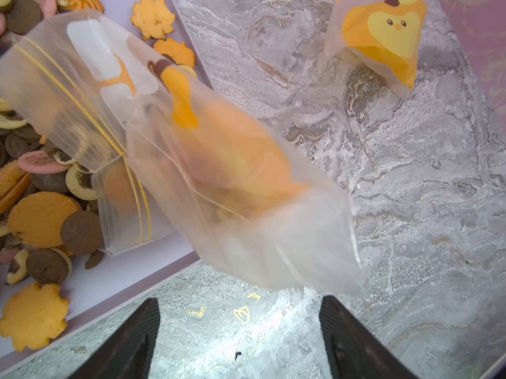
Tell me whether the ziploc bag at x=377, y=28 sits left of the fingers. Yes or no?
No.
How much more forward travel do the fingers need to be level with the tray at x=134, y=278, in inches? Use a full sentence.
In the gripper's forward direction, the gap from the tips to the tray at x=134, y=278 measures 2.8 in.
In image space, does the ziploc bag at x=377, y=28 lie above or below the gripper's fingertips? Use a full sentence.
The ziploc bag at x=377, y=28 appears above the gripper's fingertips in the image.
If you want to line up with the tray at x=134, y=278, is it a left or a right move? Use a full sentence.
The tray at x=134, y=278 is positioned to the gripper's left.
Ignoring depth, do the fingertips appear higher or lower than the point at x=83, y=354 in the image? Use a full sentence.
In the image, the fingertips appear higher than the point at x=83, y=354.
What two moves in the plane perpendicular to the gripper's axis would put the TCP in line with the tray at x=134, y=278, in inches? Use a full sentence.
The in-plane displacement from the gripper axis to the tray at x=134, y=278 amounts to 3.7 in left and 2.6 in down.
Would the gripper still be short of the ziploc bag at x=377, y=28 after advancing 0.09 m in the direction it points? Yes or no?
Yes.
